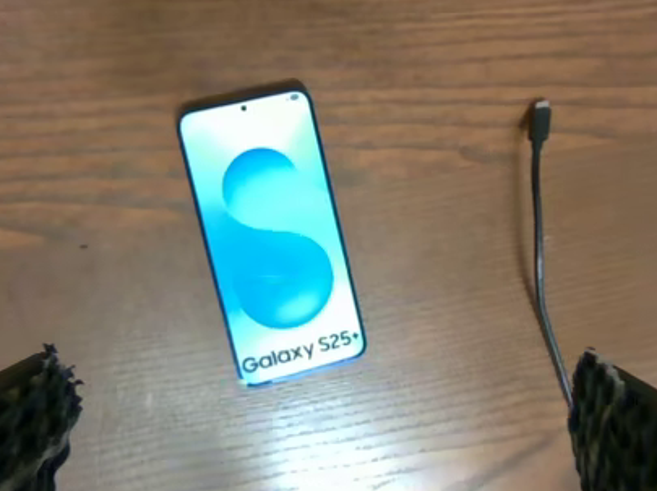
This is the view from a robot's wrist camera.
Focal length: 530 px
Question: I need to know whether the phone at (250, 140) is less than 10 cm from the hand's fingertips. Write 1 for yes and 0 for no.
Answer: 0

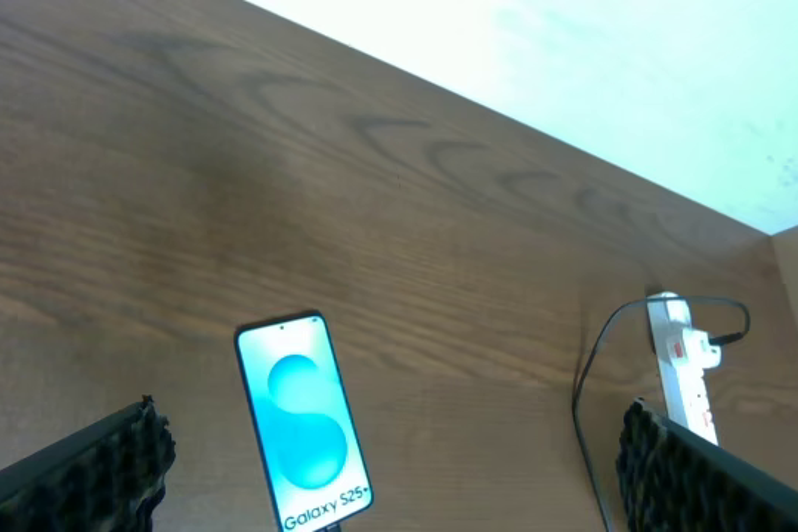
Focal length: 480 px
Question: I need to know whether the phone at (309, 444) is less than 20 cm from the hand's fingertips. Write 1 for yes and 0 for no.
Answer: 0

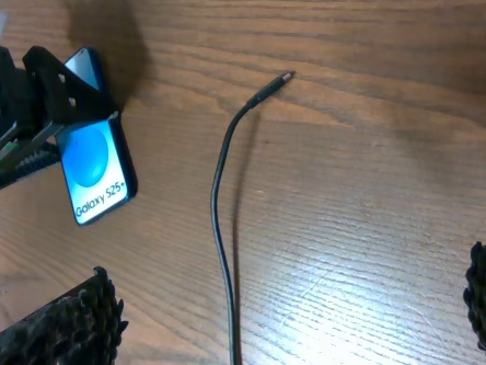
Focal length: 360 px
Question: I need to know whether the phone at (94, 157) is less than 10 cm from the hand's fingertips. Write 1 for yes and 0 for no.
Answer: 0

